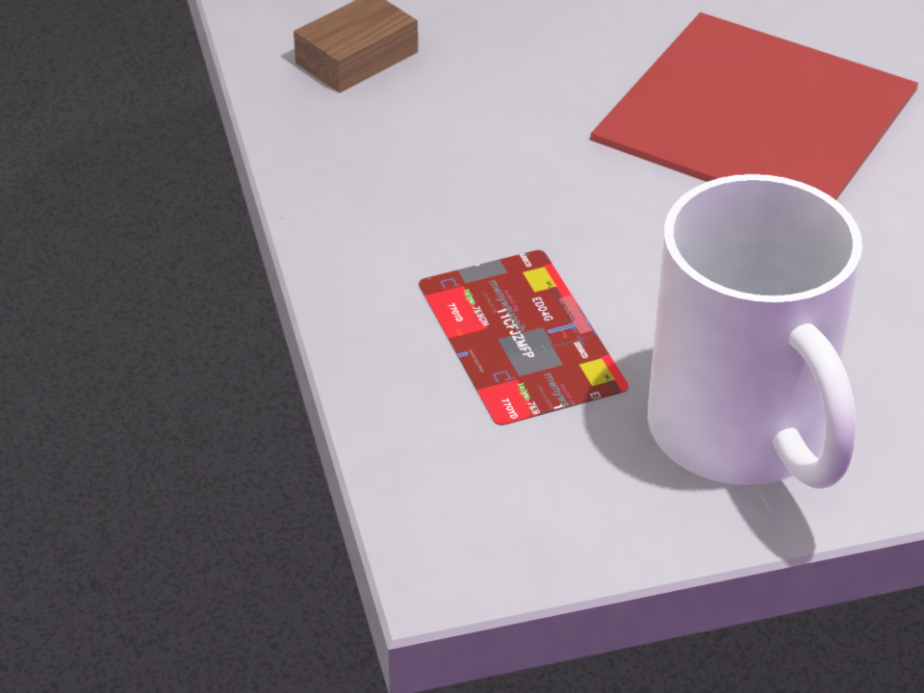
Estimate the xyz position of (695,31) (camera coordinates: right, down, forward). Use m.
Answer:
(0.106, -0.143, 0.918)

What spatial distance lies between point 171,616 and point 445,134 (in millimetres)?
849

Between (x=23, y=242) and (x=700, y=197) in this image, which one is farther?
(x=23, y=242)

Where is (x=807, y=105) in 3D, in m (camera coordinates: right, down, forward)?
(0.150, -0.105, 0.878)

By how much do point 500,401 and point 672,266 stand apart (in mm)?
102

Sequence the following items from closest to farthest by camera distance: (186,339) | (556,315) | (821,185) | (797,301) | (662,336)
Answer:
(797,301) < (662,336) < (556,315) < (821,185) < (186,339)

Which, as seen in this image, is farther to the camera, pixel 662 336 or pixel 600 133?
pixel 600 133

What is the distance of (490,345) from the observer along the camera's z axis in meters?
0.77

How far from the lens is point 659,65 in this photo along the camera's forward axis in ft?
2.95

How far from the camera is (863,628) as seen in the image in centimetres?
161.9

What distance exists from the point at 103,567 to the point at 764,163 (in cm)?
95.4

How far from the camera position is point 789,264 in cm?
72.7

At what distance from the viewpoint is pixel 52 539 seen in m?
1.69

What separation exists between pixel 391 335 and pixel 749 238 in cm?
14.4

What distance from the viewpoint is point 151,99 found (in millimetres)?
2131

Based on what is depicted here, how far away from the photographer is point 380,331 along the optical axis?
2.554ft

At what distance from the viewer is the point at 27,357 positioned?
1.84 meters
